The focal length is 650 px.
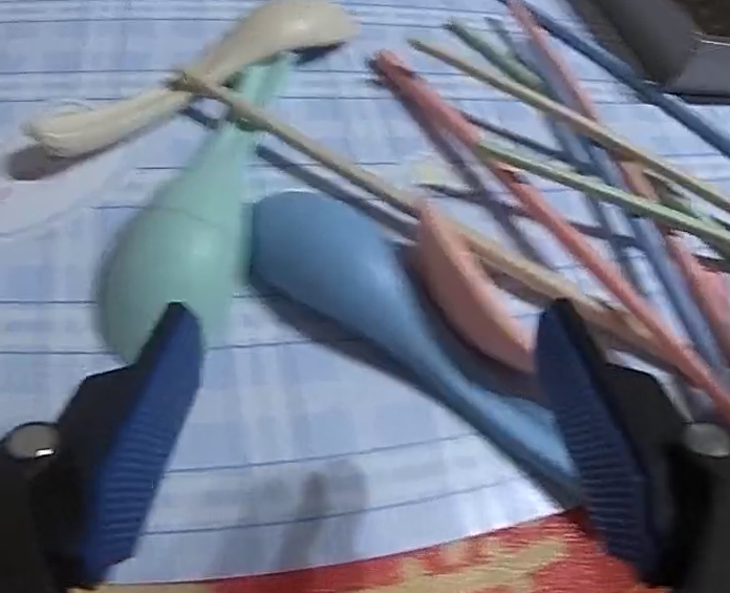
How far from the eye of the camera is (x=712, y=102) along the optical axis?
300 millimetres

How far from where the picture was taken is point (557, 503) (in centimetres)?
17.1

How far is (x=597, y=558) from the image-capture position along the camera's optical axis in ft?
0.539

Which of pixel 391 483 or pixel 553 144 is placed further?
pixel 553 144

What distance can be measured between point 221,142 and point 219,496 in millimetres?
114

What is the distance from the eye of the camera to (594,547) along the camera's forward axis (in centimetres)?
16.6

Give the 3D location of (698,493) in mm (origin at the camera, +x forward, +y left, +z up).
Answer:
(73, -42, -28)

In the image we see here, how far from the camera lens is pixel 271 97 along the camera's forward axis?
0.226 m

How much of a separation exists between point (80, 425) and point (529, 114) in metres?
0.227

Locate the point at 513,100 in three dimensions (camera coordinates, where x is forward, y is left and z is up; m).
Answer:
(0.262, -0.064, 0.082)

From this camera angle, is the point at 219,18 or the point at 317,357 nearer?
the point at 317,357

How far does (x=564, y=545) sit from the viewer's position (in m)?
0.166

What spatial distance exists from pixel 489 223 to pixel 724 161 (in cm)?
14.5

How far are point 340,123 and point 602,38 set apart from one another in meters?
0.173

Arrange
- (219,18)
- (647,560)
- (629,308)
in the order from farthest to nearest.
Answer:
(219,18) > (629,308) > (647,560)

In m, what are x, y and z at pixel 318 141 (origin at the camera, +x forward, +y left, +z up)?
(0.226, 0.017, 0.055)

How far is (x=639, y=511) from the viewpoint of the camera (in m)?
0.076

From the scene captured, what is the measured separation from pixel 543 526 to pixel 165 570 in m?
0.099

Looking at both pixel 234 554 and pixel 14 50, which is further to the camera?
pixel 14 50

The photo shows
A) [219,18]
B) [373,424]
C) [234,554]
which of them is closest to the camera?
[234,554]

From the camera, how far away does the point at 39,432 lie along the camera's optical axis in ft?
0.263

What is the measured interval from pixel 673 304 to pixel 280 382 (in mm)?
141

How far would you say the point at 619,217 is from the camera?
0.237 metres
